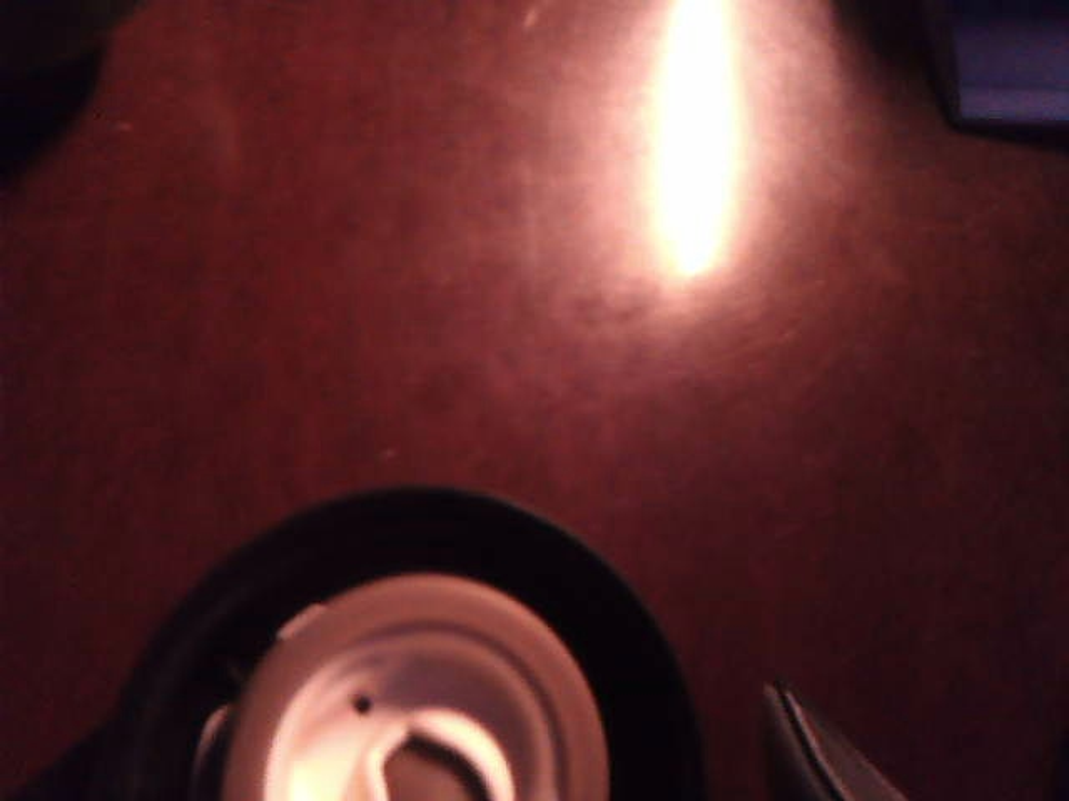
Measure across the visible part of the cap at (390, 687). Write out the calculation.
Physical size ≈ 3.7 cm
Opposite edges: (246, 687), (588, 687)
Size in the image = 588 - 246 = 342 px
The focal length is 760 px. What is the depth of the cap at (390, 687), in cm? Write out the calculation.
Distance = focal length * physical size / size in the image = 760 * 3.7 / 342 = 8.2 cm
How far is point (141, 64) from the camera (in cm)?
14.2
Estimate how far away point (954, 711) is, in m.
0.144
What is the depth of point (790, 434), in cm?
15.4
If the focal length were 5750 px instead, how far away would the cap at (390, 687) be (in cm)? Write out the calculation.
Distance = focal length * physical size / size in the image = 5750 * 3.7 / 342 = 62.2 cm
